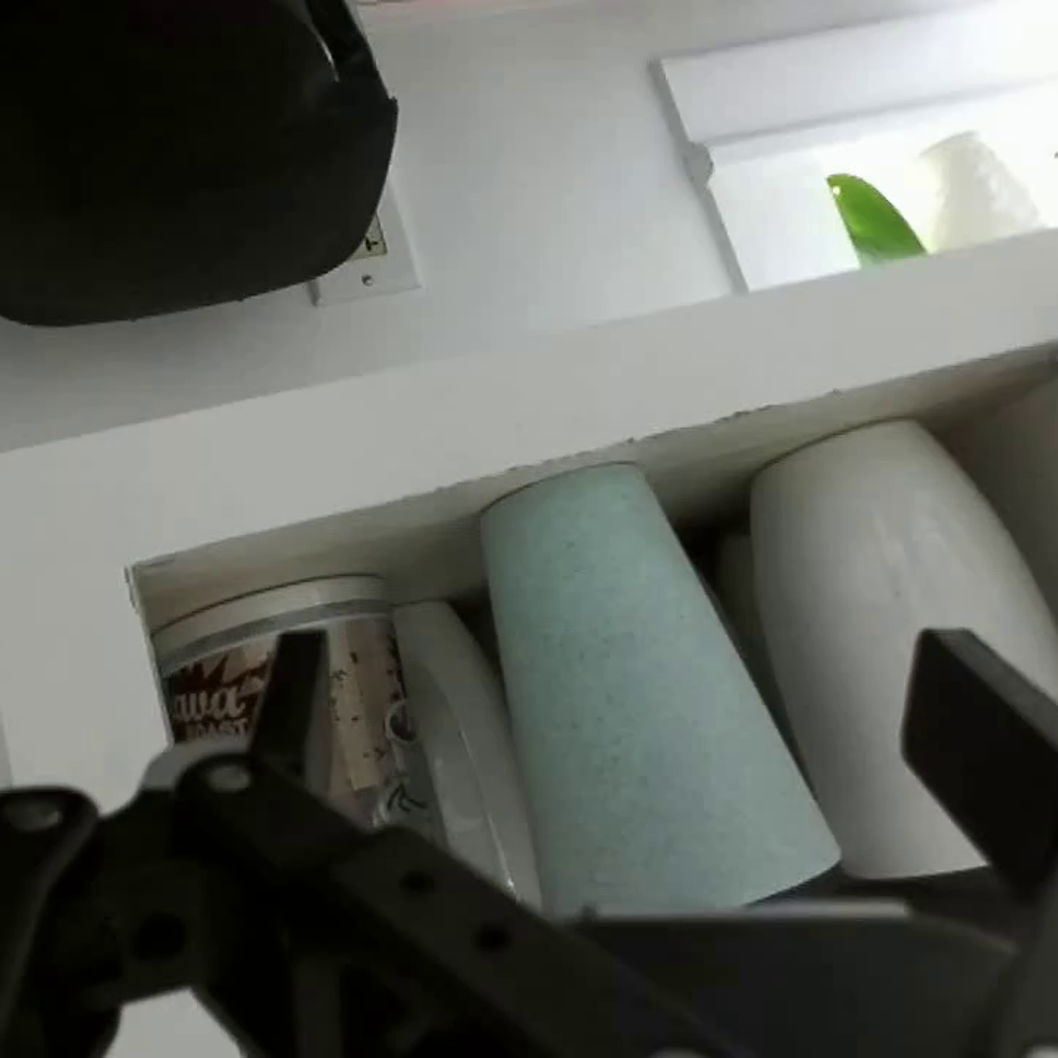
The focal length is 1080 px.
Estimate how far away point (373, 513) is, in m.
0.31
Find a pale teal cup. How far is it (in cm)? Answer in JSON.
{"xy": [631, 691], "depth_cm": 29.1}
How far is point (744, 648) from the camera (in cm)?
43.5
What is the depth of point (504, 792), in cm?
41.4
